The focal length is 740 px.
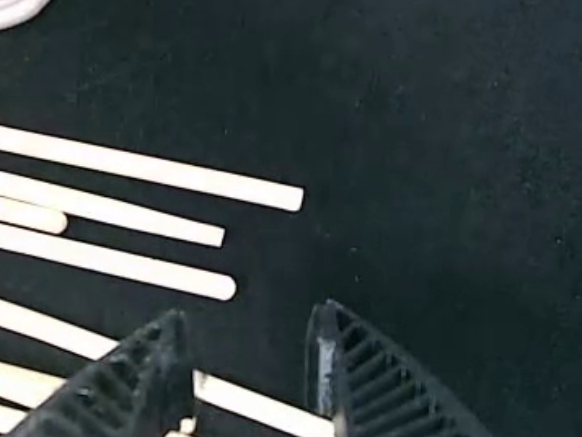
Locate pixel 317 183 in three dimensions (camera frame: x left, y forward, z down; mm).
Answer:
(-6, 184, -9)

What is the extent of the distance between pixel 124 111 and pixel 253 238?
46mm

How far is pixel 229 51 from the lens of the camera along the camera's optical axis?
0.19 metres

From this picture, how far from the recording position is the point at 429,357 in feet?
0.58

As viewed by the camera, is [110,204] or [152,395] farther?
[110,204]

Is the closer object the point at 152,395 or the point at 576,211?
the point at 152,395

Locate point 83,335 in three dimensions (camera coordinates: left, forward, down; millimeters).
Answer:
(48, 170, 27)

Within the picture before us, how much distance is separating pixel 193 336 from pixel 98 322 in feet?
0.07

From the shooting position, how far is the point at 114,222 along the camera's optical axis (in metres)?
0.18

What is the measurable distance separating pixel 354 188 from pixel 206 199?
3.7 cm

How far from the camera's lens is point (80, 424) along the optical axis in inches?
4.04

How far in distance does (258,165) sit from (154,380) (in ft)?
0.27

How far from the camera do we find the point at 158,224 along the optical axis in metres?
0.18

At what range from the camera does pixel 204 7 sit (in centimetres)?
19.3

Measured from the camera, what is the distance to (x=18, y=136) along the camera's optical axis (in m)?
0.18

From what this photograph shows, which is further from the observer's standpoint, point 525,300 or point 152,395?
point 525,300

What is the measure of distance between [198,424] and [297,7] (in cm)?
10.8

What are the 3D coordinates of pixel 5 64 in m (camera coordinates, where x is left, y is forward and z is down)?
(0.072, 0.186, -0.039)

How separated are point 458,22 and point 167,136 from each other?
8.1cm

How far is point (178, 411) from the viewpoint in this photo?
0.415ft

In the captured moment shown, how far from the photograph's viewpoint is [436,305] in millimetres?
180
